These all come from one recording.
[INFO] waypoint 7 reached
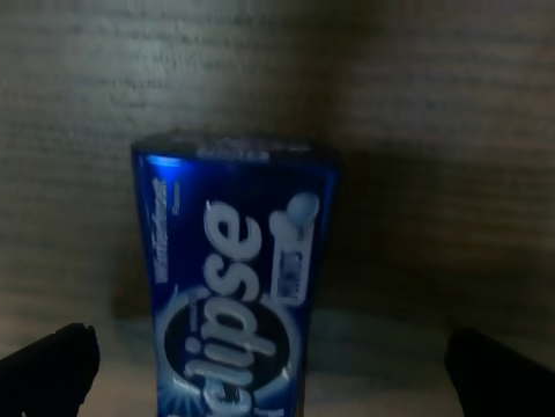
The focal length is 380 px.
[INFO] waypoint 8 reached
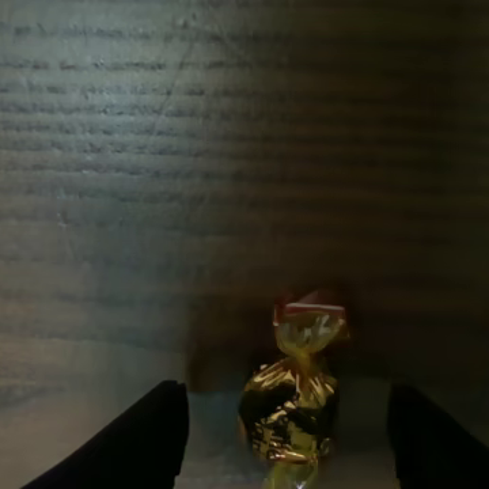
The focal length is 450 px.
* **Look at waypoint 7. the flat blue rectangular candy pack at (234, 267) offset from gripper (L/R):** left by 0.3in
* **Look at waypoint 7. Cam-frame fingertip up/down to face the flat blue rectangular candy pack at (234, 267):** up
